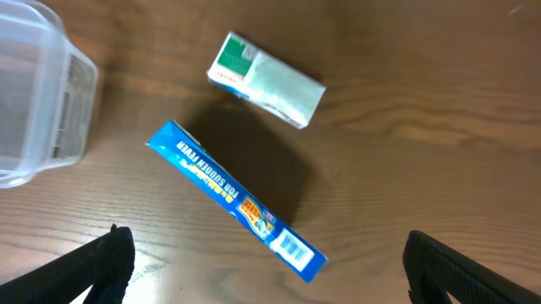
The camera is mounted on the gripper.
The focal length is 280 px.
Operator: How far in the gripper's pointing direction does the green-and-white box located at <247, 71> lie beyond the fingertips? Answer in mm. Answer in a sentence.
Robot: Along the tool axis, the green-and-white box located at <247, 71> sits beyond the tool tip by 221 mm.
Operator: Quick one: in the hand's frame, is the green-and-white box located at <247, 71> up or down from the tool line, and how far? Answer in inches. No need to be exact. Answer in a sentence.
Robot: The up/down offset of the green-and-white box located at <247, 71> from the tool axis, in gripper coordinates, is 1 in up.
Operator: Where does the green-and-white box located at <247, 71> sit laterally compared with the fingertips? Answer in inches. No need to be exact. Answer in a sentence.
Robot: In the left-right direction, the green-and-white box located at <247, 71> is displaced from the claw by 1 in left.
